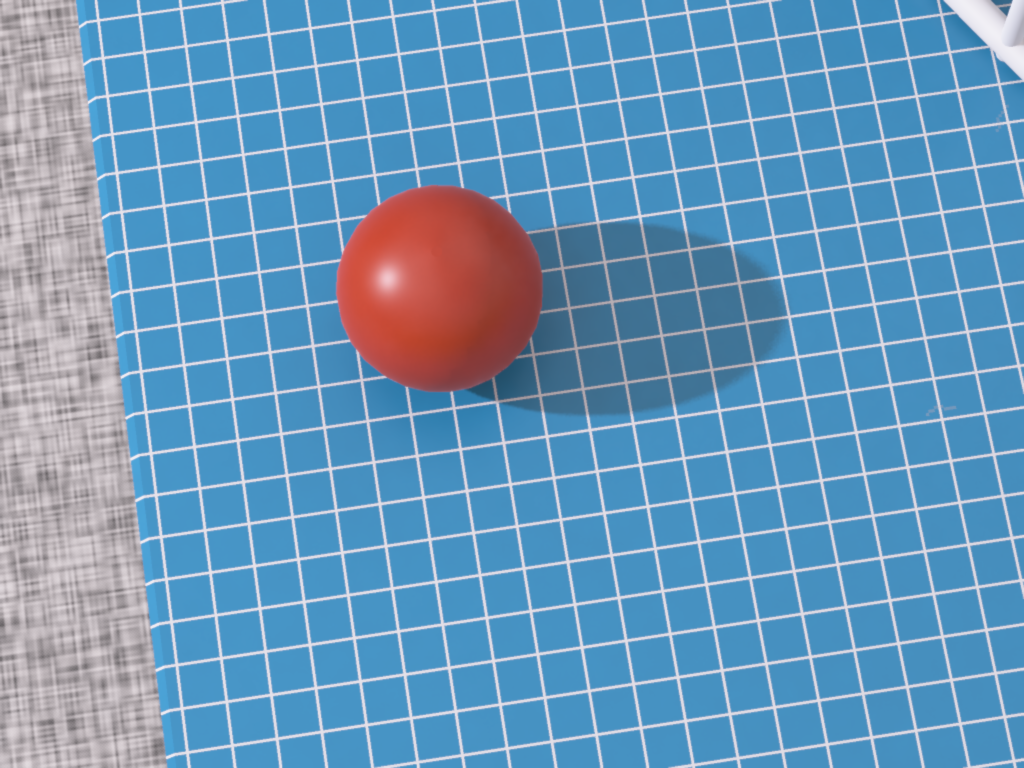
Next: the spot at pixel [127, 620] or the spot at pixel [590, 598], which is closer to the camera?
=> spot at pixel [590, 598]
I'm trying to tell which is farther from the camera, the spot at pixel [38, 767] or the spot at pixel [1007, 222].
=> spot at pixel [38, 767]
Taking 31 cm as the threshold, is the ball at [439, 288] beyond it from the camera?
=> Yes.
